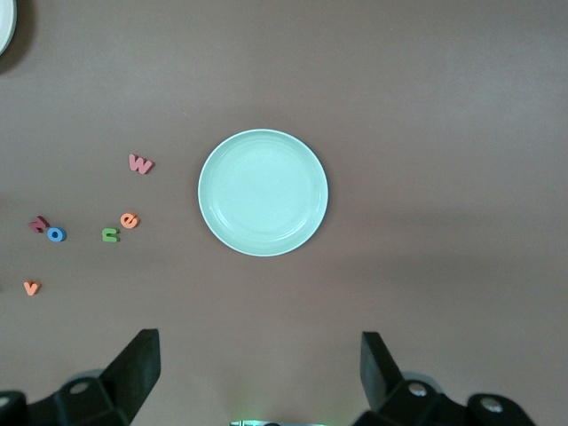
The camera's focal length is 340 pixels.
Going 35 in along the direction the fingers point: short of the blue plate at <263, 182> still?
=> No.
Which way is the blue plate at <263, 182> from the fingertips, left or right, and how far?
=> The TCP must translate sideways to align with the blue plate at <263, 182>, by 0.9 in left.
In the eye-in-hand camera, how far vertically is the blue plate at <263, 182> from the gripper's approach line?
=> Aligning the fingers with the blue plate at <263, 182>, as seen in the wrist camera, takes a vertical move of 2.6 in up.
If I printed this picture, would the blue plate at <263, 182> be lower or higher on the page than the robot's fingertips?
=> The blue plate at <263, 182> is higher in the picture.
